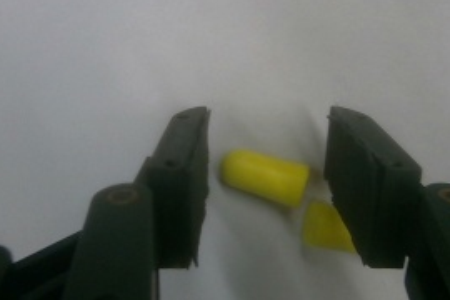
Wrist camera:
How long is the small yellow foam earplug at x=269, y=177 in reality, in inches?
The longest visible dimension of the small yellow foam earplug at x=269, y=177 is 0.9 in.
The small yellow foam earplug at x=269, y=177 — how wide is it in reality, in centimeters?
Width-wise, the small yellow foam earplug at x=269, y=177 comes in at 1.1 cm.
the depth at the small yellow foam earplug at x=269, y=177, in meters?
Measured from the camera, the small yellow foam earplug at x=269, y=177 is 0.102 m away.
